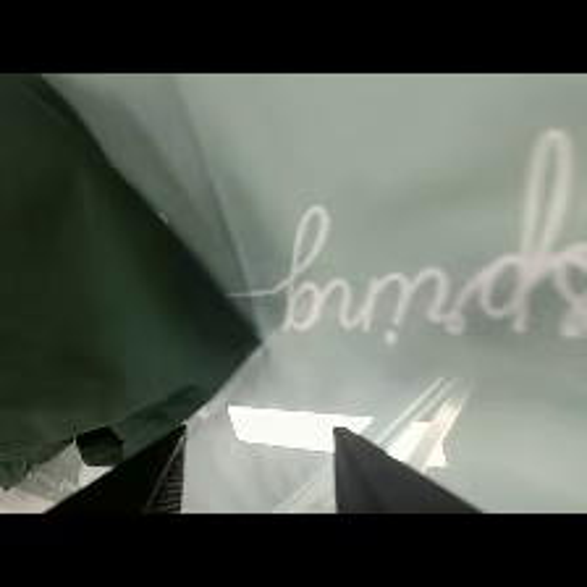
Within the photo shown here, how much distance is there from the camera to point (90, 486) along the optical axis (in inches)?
5.65

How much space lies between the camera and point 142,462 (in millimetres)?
158

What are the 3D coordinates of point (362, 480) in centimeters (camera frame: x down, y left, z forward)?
(4.1, -2.9, 16.1)

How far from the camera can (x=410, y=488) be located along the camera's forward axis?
143 millimetres

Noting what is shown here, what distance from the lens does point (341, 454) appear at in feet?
0.59

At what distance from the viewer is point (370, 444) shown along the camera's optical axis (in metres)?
0.18

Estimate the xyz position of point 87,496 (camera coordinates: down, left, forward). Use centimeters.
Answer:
(3.9, 3.8, 13.7)

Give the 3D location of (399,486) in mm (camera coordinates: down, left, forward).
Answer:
(39, -35, 145)

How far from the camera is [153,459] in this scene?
6.33 inches

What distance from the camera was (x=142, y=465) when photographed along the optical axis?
0.16m

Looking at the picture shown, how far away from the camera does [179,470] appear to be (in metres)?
0.18

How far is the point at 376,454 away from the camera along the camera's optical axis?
0.17m
